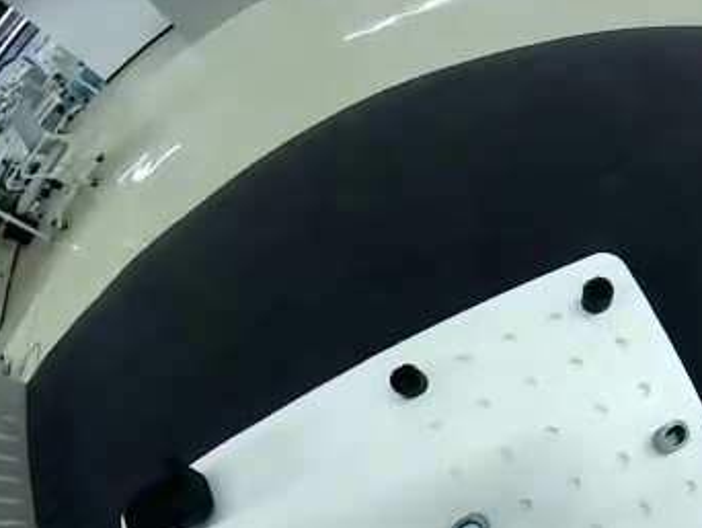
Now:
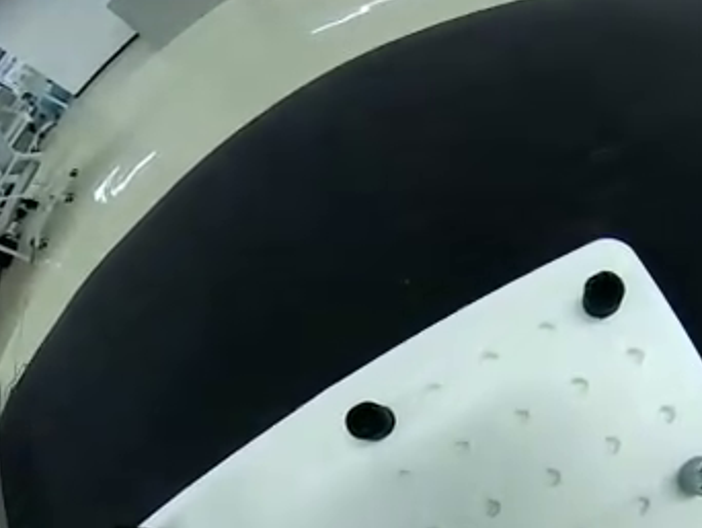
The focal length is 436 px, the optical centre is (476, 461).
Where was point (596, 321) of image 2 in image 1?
[591, 315]
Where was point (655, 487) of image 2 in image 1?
[634, 447]
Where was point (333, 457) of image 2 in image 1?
[375, 410]
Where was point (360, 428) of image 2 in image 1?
[400, 387]
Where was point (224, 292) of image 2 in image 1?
[281, 273]
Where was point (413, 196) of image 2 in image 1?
[451, 207]
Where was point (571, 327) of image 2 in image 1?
[573, 319]
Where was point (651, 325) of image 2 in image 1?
[635, 321]
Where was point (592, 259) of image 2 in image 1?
[590, 268]
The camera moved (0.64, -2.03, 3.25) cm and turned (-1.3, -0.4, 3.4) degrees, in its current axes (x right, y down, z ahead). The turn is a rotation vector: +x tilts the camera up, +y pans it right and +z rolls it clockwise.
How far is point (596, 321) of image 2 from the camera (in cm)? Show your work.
In image 1: (591, 315)
Lens distortion: too large to triangulate
Depth by eye ≈ 12.6 cm
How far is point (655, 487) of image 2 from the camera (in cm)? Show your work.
In image 1: (634, 447)
Lens distortion: too large to triangulate
Depth by eye ≈ 12.2 cm
